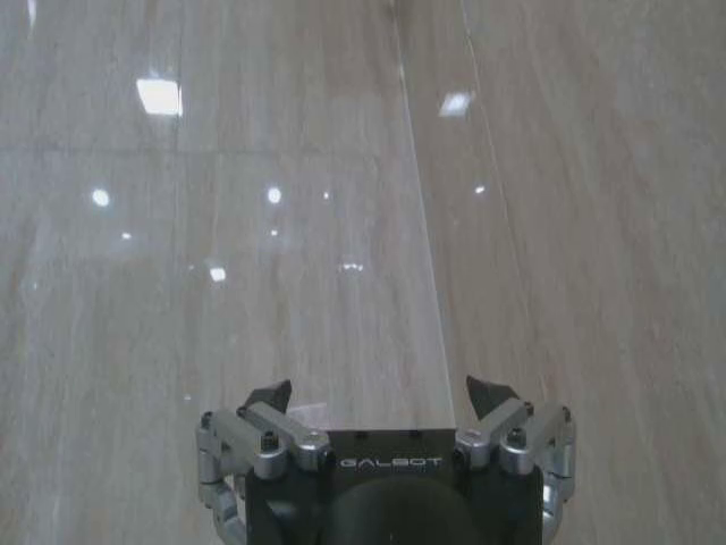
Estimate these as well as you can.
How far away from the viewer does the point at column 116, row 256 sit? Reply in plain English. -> Measured from the camera, the point at column 116, row 256 is 0.582 metres away.
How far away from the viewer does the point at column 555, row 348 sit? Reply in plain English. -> Measured from the camera, the point at column 555, row 348 is 0.369 metres away.
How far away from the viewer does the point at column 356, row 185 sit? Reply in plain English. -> Measured from the camera, the point at column 356, row 185 is 0.696 metres away.
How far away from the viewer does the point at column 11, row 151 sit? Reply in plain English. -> Measured from the camera, the point at column 11, row 151 is 0.605 metres away.
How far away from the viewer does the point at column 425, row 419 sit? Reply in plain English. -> Measured from the camera, the point at column 425, row 419 is 0.563 metres away.
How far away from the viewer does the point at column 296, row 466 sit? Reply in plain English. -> Measured from the camera, the point at column 296, row 466 is 0.118 metres away.
